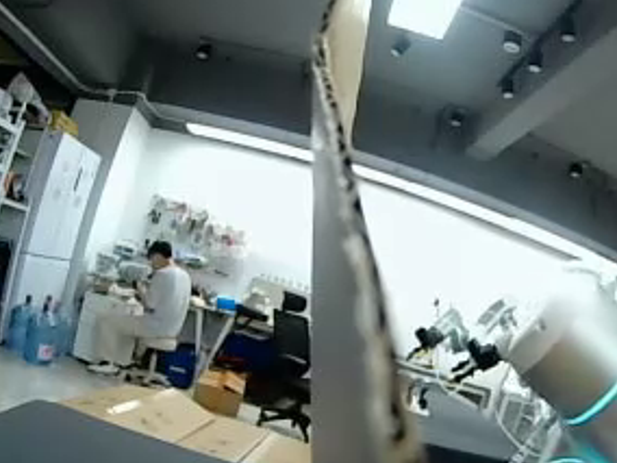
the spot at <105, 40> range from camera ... 4.138 m
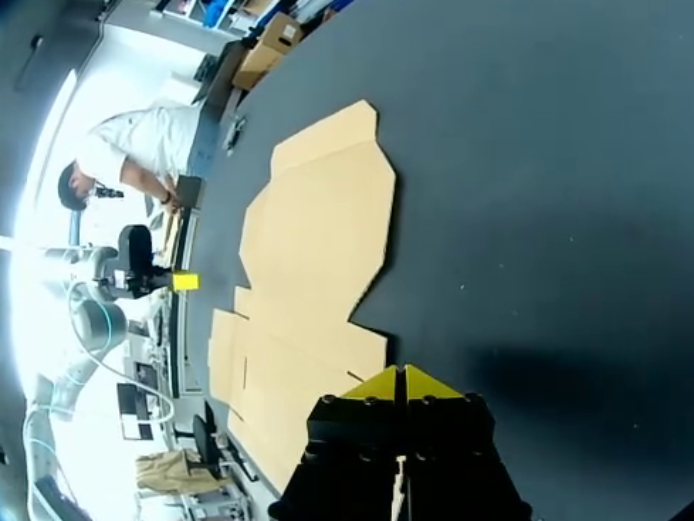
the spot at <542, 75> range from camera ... 0.120 m
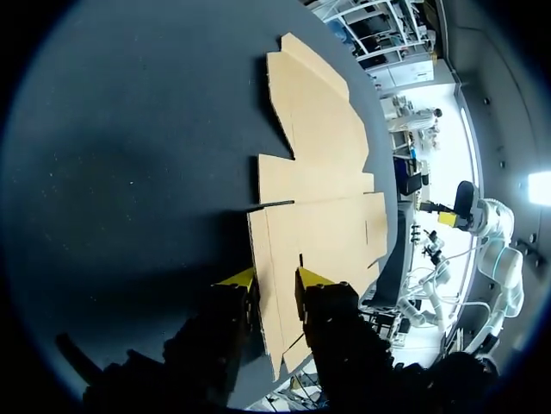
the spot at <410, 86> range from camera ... 2.741 m
